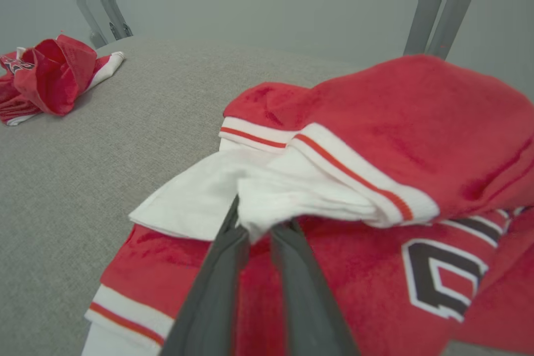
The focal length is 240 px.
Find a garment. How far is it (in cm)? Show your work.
Pixel: (56, 69)
Edge pixels: (42, 41), (64, 114)
Size in pixels = √((64 − 42)² + (114 − 41)²) = 76 px
Real size ≈ 8.6 cm
Depth = focal length × real size ÷ size in pixels = 240 × 8.6 ÷ 76 = 27.2 cm
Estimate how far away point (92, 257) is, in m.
0.15
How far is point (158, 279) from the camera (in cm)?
12.3
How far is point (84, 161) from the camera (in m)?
0.21
